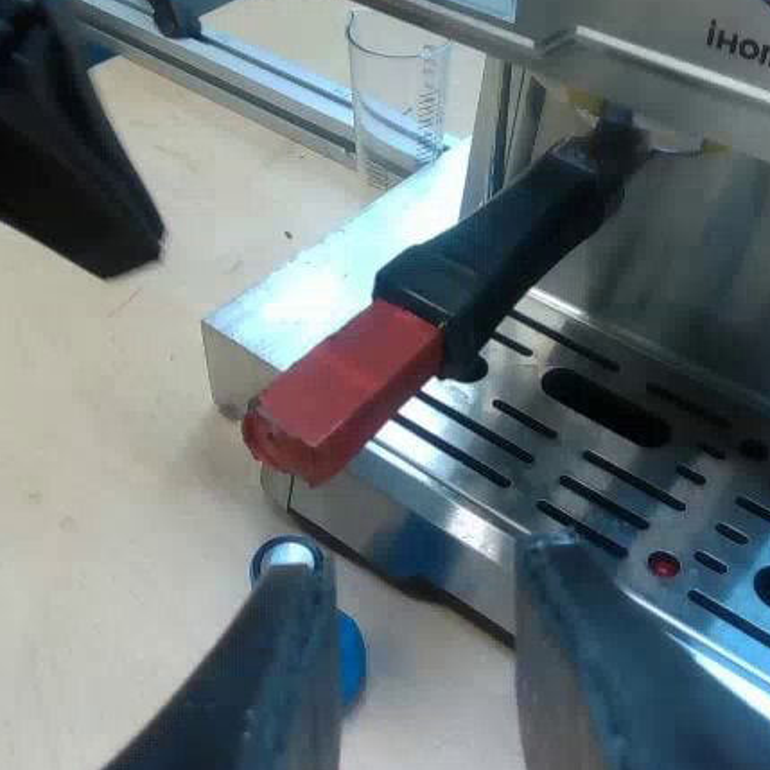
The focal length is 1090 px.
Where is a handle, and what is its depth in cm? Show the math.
Pixel: (496, 270)
Edges: (404, 250), (490, 336)
Span in the image = √((490 - 404)² + (336 - 250)²) = 122 px
Physical span ≈ 3.0 cm
Distance = focal length × physical span / span in the image = 1090 × 3.0 / 122 = 26.8 cm
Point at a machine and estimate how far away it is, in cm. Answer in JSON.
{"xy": [747, 288], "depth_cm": 40.8}
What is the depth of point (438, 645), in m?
0.415
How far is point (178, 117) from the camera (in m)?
0.674
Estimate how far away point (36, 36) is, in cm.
27.6
